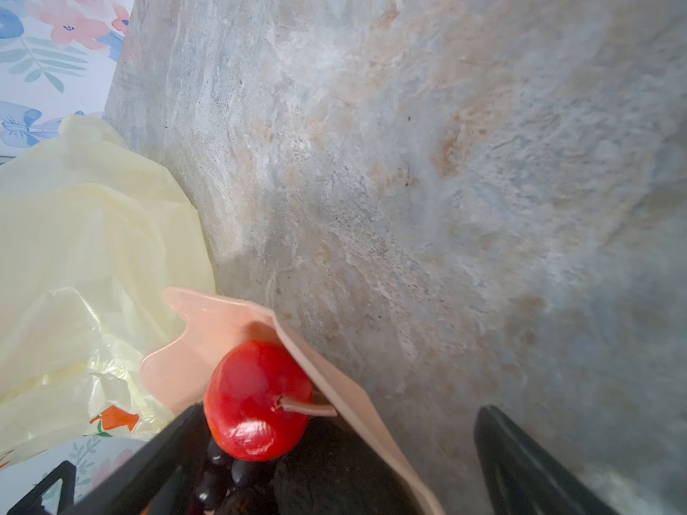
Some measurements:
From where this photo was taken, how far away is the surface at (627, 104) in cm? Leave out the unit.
7.9

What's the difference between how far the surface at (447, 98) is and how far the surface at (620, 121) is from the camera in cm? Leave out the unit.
3.0

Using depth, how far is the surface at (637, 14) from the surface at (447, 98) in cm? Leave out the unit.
5.1

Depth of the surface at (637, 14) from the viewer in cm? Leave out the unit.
7.6

